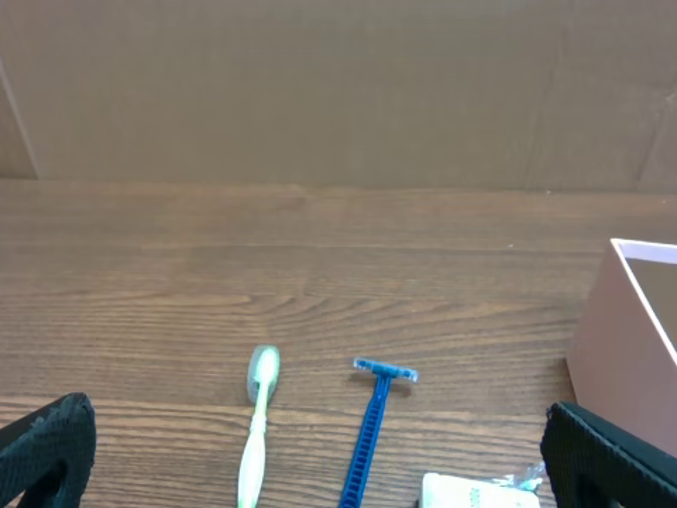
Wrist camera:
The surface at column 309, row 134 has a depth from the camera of 57.9 cm.
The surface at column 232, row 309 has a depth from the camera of 38.6 cm.
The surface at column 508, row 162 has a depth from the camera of 59.6 cm.
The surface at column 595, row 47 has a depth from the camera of 52.3 cm.
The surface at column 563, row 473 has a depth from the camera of 8.9 cm.
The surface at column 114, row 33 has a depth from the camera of 51.9 cm.
